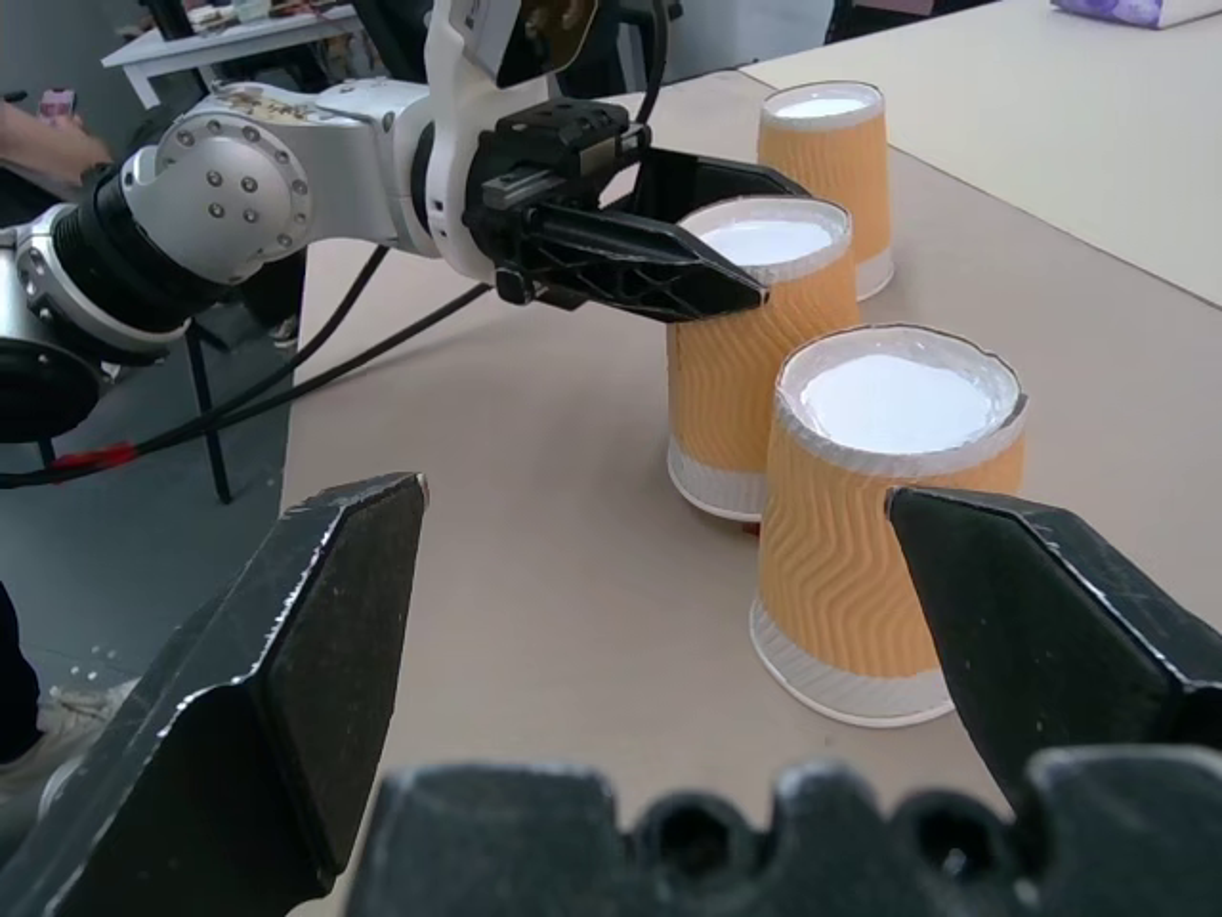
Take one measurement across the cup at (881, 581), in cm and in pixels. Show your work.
Real size ≈ 10.2 cm
Opposite edges: (866, 725), (910, 327)
Size in the image = √((910 − 866)² + (725 − 327)²) = 400 px
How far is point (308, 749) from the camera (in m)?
0.063
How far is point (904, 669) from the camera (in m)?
0.177
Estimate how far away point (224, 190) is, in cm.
27.6
